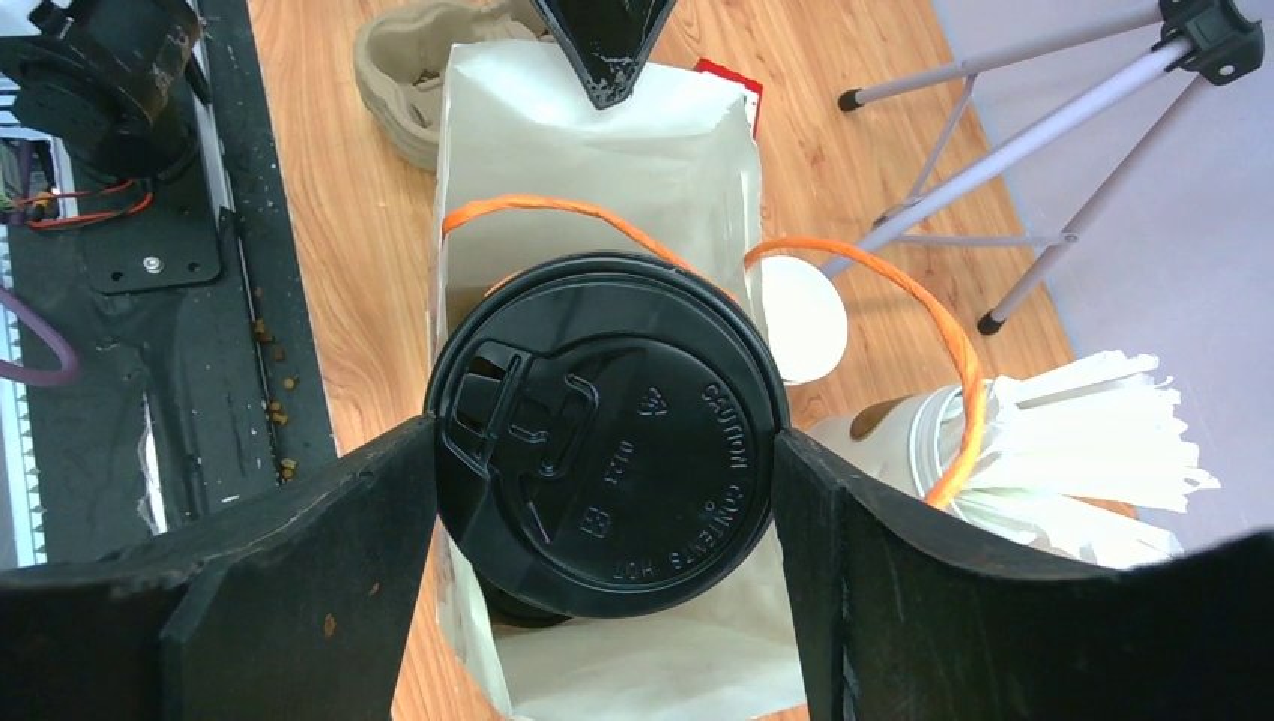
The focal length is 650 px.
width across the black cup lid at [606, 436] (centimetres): 7.7
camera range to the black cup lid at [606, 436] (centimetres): 14.3
